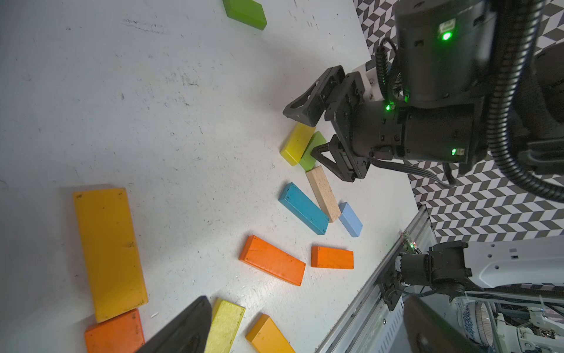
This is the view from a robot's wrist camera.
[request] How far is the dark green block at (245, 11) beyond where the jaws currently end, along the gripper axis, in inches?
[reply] 12.0 inches
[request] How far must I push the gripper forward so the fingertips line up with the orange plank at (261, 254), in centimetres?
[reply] 11.4 centimetres
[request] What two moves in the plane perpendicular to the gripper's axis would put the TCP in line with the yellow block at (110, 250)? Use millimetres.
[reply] 144 millimetres to the left and 20 millimetres down
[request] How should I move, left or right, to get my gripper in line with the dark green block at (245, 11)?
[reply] Left
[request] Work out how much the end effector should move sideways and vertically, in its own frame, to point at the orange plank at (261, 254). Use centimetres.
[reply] 4.3 centimetres to the left and 8.4 centimetres down
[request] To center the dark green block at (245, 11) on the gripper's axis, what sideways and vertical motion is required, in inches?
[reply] 3.0 inches to the left and 6.8 inches up
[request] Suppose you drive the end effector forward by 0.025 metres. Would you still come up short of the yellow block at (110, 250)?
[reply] Yes
